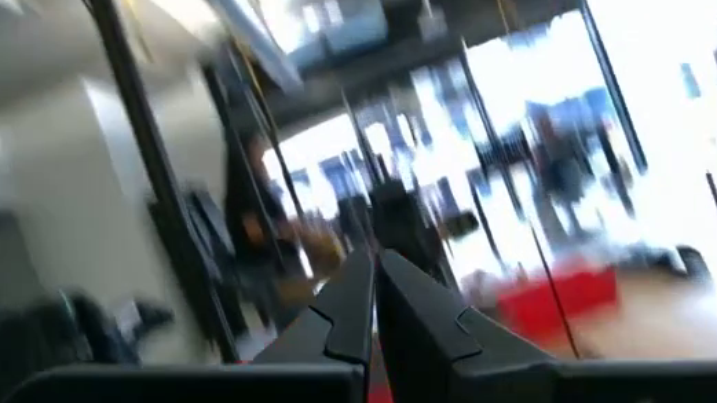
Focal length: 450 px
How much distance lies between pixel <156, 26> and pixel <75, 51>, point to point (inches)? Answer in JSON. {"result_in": 20.4}
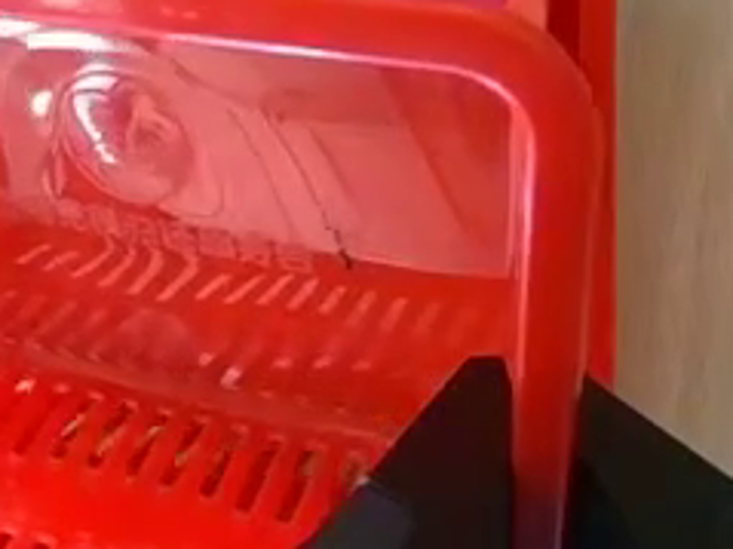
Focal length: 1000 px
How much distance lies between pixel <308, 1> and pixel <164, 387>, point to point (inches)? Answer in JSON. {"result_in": 4.7}
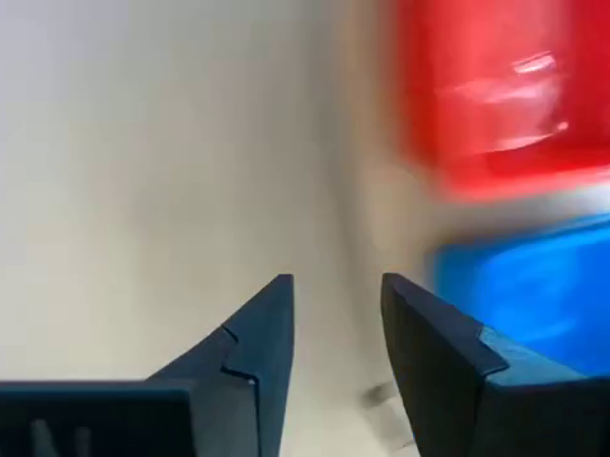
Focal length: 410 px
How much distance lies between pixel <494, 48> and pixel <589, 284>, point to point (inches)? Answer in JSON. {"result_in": 7.0}
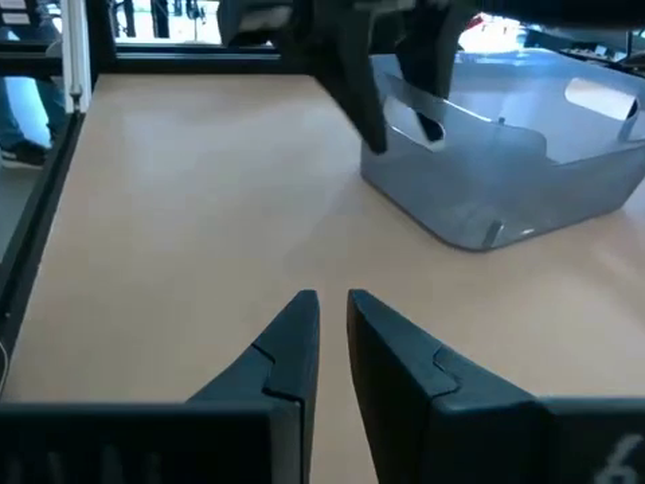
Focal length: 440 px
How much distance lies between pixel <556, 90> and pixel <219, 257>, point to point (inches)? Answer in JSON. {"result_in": 11.9}
